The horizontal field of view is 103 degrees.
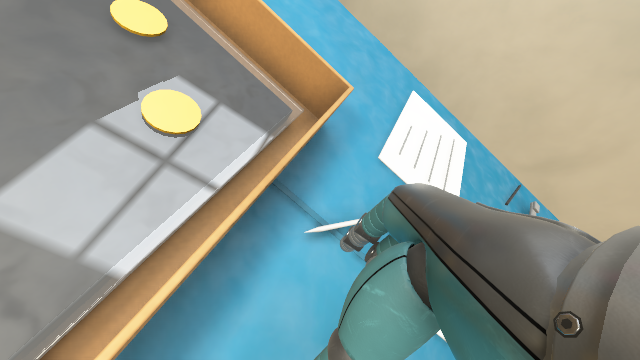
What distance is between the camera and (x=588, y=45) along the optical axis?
3.215ft

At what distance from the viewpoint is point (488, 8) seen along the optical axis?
1.039m

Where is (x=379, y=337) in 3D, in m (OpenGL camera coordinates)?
(0.019, -0.051, -0.083)

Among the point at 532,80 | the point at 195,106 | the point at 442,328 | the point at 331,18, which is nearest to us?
the point at 442,328

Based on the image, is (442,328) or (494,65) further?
(494,65)

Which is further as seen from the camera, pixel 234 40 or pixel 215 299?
pixel 234 40

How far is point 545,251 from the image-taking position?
54mm

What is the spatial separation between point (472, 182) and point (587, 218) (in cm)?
141.6

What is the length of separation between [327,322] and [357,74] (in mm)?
429

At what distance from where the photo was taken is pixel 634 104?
1.026m

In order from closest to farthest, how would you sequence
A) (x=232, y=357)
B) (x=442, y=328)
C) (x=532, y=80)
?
(x=442, y=328) < (x=232, y=357) < (x=532, y=80)

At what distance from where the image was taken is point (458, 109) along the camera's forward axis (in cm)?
133.2

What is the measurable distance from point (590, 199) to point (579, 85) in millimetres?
638

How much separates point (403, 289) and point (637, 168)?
1.761 m

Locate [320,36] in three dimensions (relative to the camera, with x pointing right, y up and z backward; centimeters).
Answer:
(0.1, 27.4, -49.3)

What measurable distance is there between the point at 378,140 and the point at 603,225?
1.721m

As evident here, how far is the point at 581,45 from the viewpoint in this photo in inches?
38.90

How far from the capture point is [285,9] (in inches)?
18.59

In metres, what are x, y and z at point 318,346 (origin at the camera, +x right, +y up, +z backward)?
(-0.001, -0.159, -0.245)

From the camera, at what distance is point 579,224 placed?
1.428 meters

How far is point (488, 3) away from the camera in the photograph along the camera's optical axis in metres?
1.030

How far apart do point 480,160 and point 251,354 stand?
624mm

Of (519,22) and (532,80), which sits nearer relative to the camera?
(519,22)
